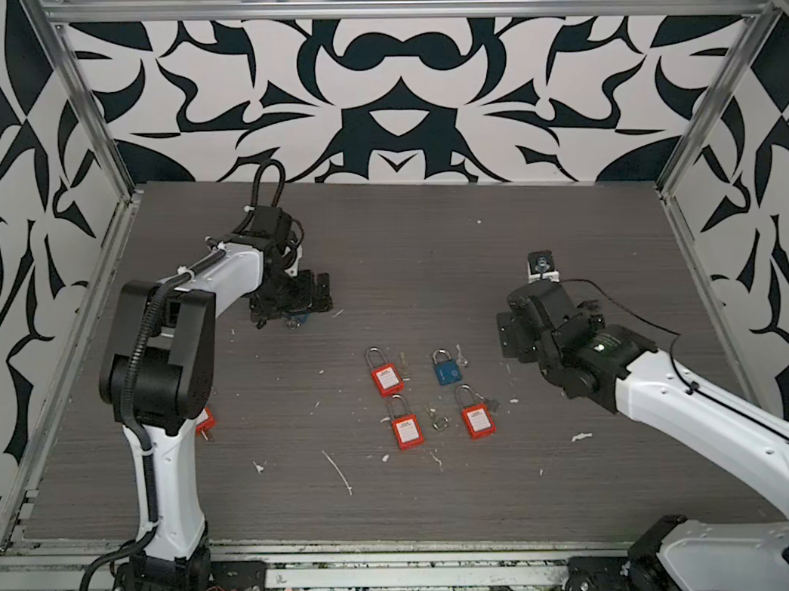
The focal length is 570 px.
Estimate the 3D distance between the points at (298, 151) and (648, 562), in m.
0.93
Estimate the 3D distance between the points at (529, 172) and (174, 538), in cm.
98.8
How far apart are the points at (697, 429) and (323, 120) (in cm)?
86.4
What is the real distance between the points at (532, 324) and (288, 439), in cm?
44.5
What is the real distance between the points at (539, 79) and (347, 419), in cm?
72.9
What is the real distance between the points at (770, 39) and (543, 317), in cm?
74.1
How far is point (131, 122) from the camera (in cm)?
115.2
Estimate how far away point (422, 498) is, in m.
0.84
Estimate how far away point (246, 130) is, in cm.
117.4
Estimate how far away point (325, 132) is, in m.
1.18
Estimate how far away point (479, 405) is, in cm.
91.9
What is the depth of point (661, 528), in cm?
68.2
